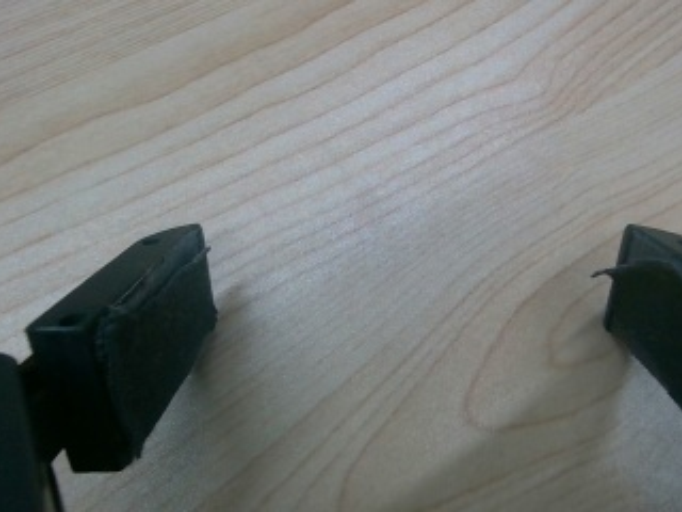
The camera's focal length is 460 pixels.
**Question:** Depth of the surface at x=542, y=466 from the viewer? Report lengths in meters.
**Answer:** 0.088

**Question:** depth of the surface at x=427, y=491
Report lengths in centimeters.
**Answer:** 8.8

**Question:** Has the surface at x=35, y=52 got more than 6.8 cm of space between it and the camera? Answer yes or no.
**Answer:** Yes.

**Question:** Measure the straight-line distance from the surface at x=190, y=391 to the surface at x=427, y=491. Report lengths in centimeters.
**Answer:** 5.2

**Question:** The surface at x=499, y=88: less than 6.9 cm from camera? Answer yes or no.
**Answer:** No.

